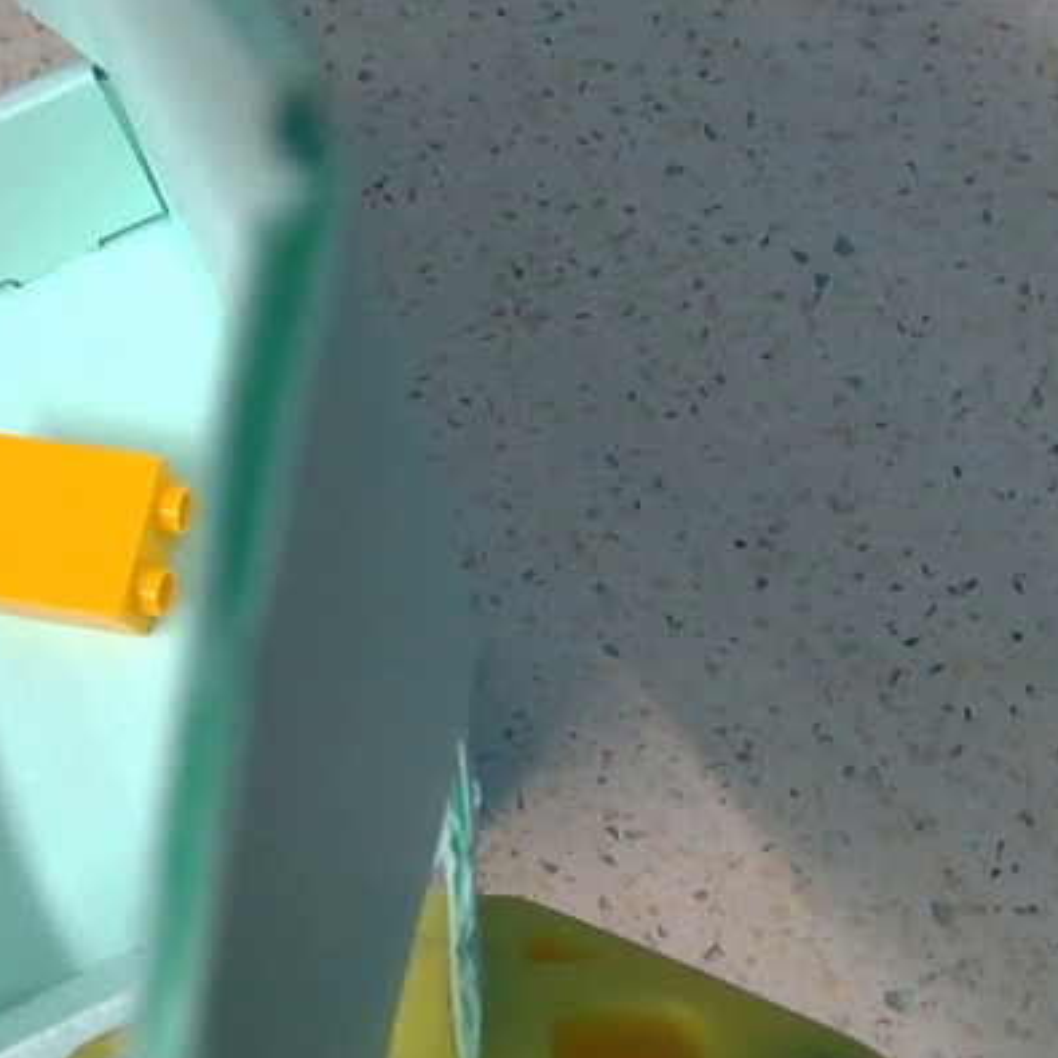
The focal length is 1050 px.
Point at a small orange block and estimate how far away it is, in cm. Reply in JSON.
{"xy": [57, 531], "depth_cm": 19.5}
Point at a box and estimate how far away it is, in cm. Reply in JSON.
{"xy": [9, 834], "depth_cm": 19.8}
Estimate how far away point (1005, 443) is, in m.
0.201
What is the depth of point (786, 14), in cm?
22.6
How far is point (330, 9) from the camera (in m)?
0.237
